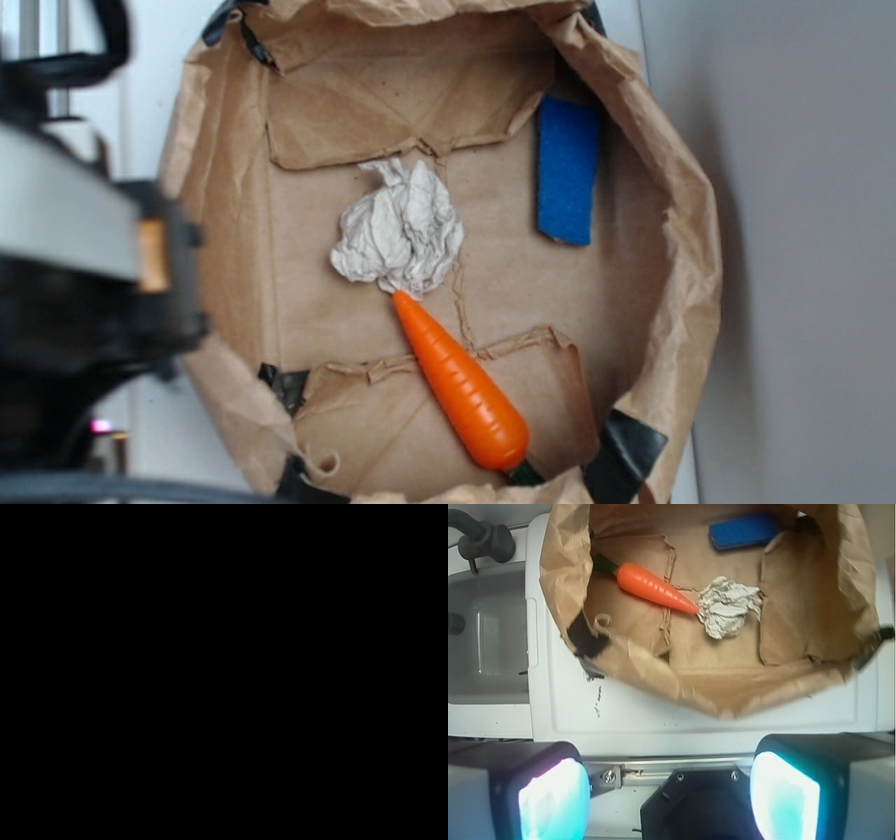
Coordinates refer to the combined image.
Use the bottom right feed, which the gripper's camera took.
[request] What's the depth of the carrot at (655, 587) in this frame? Use a full sentence.
[reply] In camera coordinates, the carrot at (655, 587) has a depth of 24.2 centimeters.
[request] Is the spot at (460, 538) more remote from the camera than the spot at (476, 721)?
[reply] No.
[request] From the camera's point of view, how much farther is the spot at (519, 529) than the spot at (874, 624)? Use a full sentence.
[reply] The range offset of the spot at (519, 529) beyond the spot at (874, 624) is 14.9 centimeters.
[request] If you stretched a string from the carrot at (655, 587) straight to the spot at (476, 721), how long would it be? Use a full sentence.
[reply] The segment joining the carrot at (655, 587) and the spot at (476, 721) has a length of 30.5 centimeters.
[request] Using depth, how far is the spot at (874, 624) from the spot at (519, 529)? Reply in plain English.
[reply] Straight-line distance, the spot at (874, 624) to the spot at (519, 529): 40.4 centimeters.
